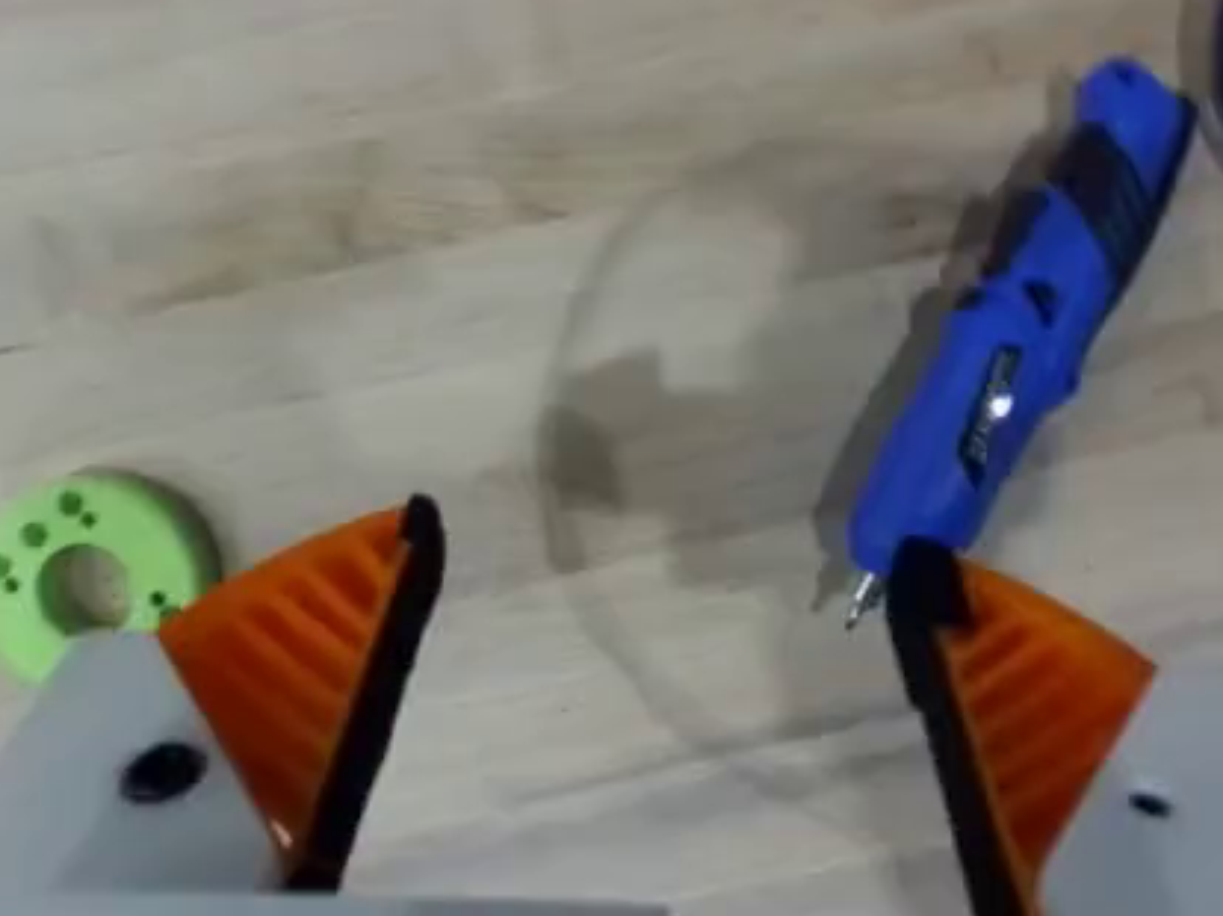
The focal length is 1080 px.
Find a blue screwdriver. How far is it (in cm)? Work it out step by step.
Location: (1029, 314)
Endpoints: (945, 320), (1077, 386)
Size in the image = sqrt((1077 - 945)^2 + (386 - 320)^2) = 148 px
Physical size: about 5.3 cm
Depth = focal length * physical size / size in the image = 1080 * 5.3 / 148 = 38.7 cm
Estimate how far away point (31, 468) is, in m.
0.429
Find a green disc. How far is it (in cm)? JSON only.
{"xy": [96, 509], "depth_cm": 41.1}
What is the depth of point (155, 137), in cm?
41.5
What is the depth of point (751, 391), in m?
0.422
